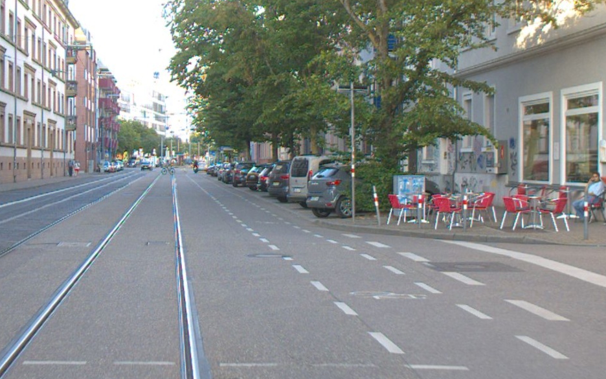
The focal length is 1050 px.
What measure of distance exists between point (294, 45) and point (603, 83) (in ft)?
62.2

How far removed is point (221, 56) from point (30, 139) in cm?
3147

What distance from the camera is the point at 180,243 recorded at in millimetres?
20248

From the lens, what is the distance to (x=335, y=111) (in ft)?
91.8

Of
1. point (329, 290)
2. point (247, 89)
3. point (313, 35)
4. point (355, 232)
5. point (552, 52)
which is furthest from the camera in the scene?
point (247, 89)

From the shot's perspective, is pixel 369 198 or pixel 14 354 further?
pixel 369 198

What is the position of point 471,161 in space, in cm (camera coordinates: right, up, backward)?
(600, 97, -3829)

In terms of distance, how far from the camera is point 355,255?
17070mm

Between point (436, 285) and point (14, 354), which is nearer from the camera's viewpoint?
point (14, 354)

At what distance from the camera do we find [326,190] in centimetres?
3015

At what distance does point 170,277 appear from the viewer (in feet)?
45.1

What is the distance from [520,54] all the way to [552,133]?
3.31 metres

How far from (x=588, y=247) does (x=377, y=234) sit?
456 cm

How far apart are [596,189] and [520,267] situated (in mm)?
10894

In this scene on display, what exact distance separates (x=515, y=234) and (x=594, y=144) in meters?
7.36

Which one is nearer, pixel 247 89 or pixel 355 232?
pixel 355 232

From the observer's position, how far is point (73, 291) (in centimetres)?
1215

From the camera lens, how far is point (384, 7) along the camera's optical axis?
1085 inches

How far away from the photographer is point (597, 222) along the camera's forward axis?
25654mm

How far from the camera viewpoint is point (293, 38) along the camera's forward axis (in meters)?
43.0

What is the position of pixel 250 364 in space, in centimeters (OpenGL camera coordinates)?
(-40, -125, -791)

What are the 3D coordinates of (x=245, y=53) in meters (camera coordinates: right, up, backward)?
(-2.43, 5.43, -43.69)

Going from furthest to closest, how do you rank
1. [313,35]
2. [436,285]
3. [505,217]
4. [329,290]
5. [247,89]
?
[247,89], [313,35], [505,217], [436,285], [329,290]
